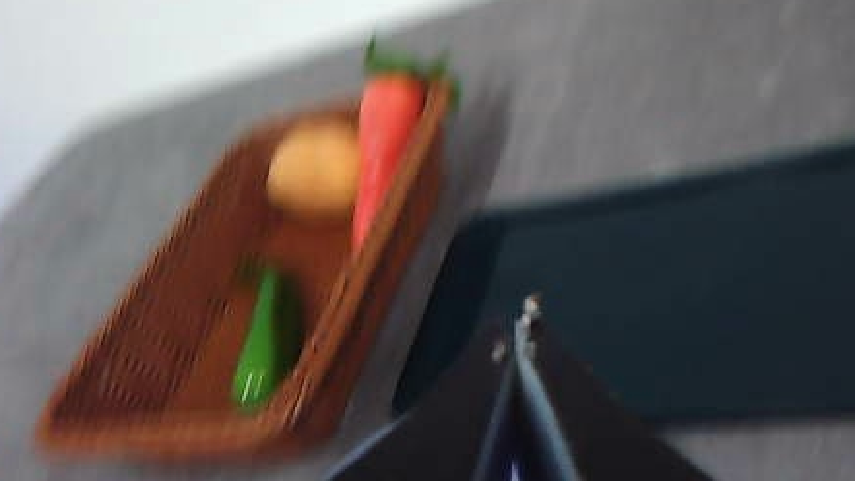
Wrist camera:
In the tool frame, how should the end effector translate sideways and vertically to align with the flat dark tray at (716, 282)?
right 9.7 cm, then down 13.1 cm

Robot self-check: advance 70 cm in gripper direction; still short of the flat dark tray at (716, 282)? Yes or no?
no

